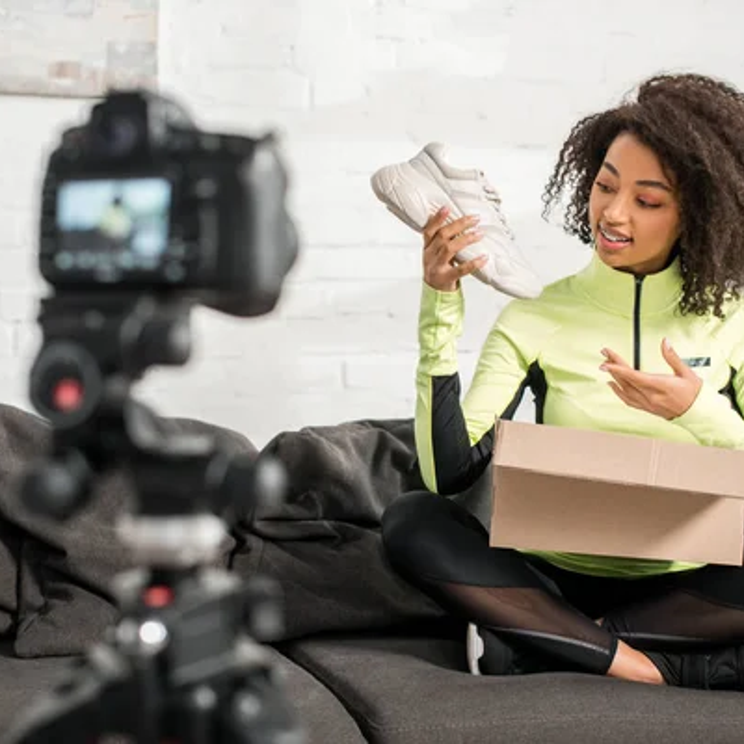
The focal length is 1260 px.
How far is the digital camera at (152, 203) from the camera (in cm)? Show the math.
Edges: (40, 228), (297, 230)
Real size ≈ 16.0 cm
Apparent size = √((297 − 40)² + (230 − 228)²) = 257 px
Distance = focal length × real size ÷ apparent size = 1260 × 16.0 ÷ 257 = 78.4 cm
